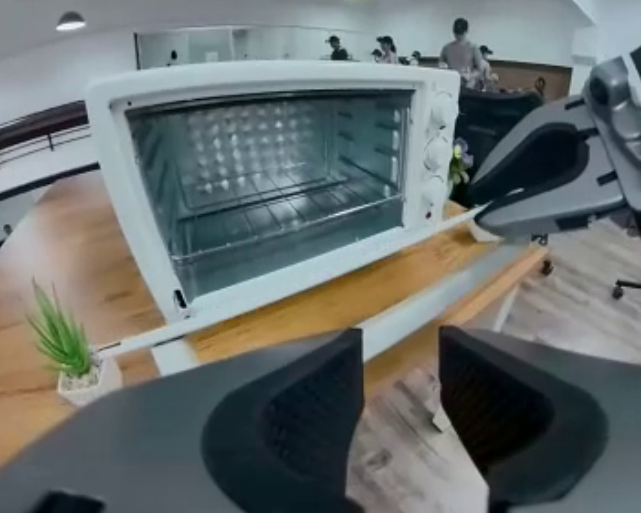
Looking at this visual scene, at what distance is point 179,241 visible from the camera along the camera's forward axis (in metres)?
0.383

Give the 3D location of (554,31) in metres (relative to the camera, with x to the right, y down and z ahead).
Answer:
(3.339, -3.300, 2.214)

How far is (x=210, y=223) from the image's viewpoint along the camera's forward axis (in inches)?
18.70

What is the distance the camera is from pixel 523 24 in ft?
8.237

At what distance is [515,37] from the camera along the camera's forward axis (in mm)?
2710

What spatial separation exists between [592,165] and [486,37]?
525.8cm

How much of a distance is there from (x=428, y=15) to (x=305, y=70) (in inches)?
225.32

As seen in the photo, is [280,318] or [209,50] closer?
[280,318]

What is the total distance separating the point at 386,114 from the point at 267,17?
5747mm

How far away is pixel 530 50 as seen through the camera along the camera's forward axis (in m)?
2.645

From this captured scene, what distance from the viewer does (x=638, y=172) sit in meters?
0.078

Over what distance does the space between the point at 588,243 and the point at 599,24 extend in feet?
12.165

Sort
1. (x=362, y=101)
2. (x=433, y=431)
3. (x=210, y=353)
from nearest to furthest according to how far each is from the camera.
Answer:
(x=210, y=353)
(x=362, y=101)
(x=433, y=431)

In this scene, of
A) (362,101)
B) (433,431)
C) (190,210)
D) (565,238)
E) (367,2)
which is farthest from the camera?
(367,2)

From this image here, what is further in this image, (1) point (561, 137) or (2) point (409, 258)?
(2) point (409, 258)

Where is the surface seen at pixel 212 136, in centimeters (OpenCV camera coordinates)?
(-19.2, -19.5, 44.5)

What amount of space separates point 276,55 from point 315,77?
5719mm

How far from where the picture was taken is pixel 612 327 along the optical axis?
89.5 centimetres

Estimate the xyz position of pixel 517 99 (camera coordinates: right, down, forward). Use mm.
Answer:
(505, -405, 515)

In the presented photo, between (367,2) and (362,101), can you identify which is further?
(367,2)

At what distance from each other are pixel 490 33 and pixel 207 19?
16.529 feet

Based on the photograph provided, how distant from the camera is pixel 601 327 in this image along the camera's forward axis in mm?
918

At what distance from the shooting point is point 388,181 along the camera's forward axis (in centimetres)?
40.5
